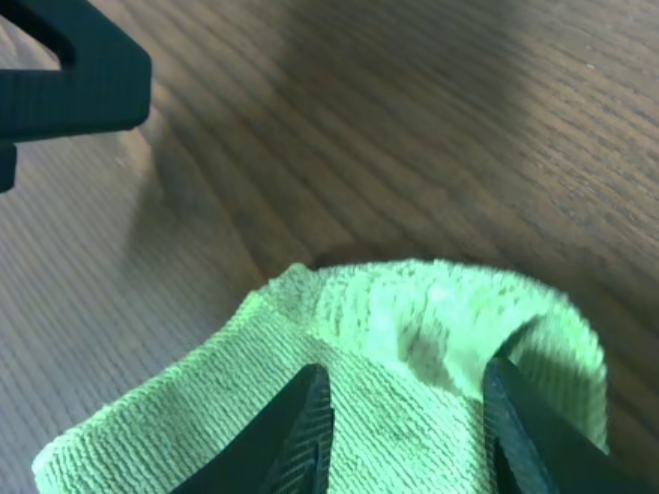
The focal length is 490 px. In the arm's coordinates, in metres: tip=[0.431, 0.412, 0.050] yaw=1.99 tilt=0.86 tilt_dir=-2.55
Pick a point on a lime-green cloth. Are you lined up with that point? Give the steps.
Lime-green cloth: at (404, 323)
Going straight down, the gripper lands at: (429, 410)
Offset right in the image ~ -0.005 m
Offset up in the image ~ 0.022 m
Image right, in the arm's axes = (cos(yaw), sin(yaw)) = (cos(1.99), sin(1.99)) = (-0.407, 0.913)
Image up, in the arm's axes = (-sin(yaw), cos(yaw)) = (-0.913, -0.407)
Move = offset right * image right + offset up * image up = -0.005 * (-0.407, 0.913) + 0.022 * (-0.913, -0.407) = (-0.018, -0.014) m
Goal = tip + move = (0.431, 0.412) + (-0.018, -0.014) = (0.413, 0.398) m
Distance to move = sqrt((-0.018)**2 + (-0.014)**2) = 0.023 m
Lined up (within 0.02 m)? 0.023 >= 0.02, so no
